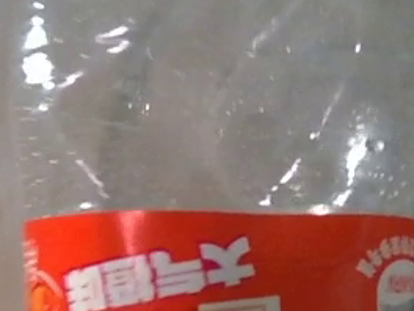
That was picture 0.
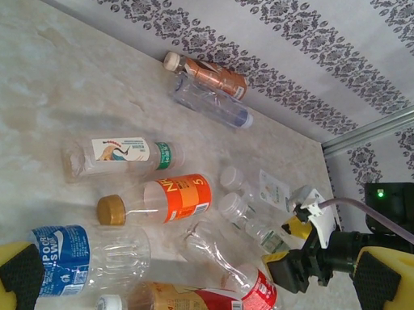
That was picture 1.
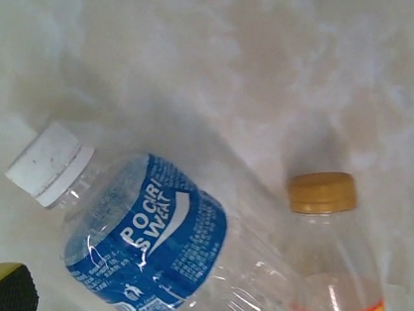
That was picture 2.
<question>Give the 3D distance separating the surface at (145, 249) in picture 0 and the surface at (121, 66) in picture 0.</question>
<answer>about 0.064 meters</answer>
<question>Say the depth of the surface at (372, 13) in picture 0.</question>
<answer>about 0.140 meters</answer>
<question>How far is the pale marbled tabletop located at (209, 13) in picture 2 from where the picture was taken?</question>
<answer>about 0.220 meters</answer>
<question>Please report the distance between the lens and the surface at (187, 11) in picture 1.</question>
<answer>about 0.503 meters</answer>
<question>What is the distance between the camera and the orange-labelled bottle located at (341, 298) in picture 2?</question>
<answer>about 0.219 meters</answer>
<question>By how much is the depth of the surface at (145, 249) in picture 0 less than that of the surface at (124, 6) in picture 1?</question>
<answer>0.422 meters</answer>
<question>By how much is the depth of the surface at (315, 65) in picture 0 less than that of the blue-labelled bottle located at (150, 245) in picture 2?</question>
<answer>0.022 meters</answer>
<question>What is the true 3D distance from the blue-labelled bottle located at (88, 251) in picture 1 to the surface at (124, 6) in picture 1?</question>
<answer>about 0.372 meters</answer>
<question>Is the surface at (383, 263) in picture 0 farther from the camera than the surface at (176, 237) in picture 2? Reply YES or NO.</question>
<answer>NO</answer>
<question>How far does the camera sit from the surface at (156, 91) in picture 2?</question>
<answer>about 0.213 meters</answer>
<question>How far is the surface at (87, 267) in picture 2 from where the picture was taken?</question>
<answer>about 0.158 meters</answer>
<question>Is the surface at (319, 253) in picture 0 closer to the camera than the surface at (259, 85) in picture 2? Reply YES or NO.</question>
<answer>YES</answer>
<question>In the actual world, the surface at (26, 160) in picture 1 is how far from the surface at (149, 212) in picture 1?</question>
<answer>about 0.158 meters</answer>
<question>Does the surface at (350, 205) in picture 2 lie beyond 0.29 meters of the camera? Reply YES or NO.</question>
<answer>NO</answer>
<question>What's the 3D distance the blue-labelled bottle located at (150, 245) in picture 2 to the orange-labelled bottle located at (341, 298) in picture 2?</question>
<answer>about 0.126 meters</answer>
